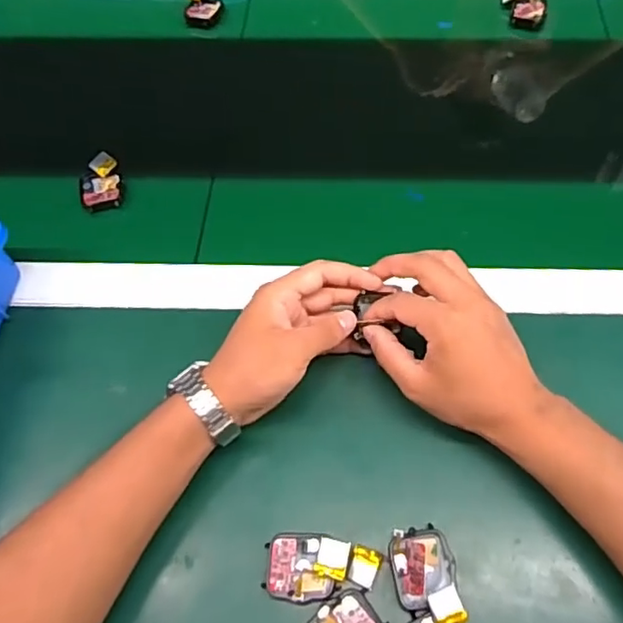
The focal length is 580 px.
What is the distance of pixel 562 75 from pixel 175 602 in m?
0.989

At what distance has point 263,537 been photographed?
0.397 meters

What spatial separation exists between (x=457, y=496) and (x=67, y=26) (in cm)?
65.6

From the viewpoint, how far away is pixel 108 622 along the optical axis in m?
0.371

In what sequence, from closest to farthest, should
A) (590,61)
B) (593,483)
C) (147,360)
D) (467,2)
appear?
(593,483), (147,360), (590,61), (467,2)

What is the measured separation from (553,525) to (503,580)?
4.8 cm

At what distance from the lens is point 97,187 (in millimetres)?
539

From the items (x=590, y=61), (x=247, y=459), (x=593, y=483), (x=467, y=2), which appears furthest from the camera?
(x=467, y=2)

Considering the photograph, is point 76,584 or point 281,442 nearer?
point 76,584

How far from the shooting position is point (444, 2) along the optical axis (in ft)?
3.814

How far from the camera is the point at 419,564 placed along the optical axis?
36.0 cm

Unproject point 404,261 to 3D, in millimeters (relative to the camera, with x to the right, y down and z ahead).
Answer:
(65, -35, 391)

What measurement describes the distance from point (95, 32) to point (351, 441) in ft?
1.825

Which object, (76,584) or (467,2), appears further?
(467,2)

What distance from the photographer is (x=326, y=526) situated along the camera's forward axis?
1.299 ft

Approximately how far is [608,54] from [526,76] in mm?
139

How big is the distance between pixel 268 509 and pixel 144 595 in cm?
8.8

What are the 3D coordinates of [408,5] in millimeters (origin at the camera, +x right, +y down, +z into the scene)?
(207, -647, 1173)

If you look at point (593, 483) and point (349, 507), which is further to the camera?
point (349, 507)

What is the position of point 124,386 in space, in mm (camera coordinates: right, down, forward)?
(-138, 55, 453)

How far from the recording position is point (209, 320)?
0.468 meters

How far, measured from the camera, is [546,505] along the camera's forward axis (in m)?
0.381

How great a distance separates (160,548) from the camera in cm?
38.9
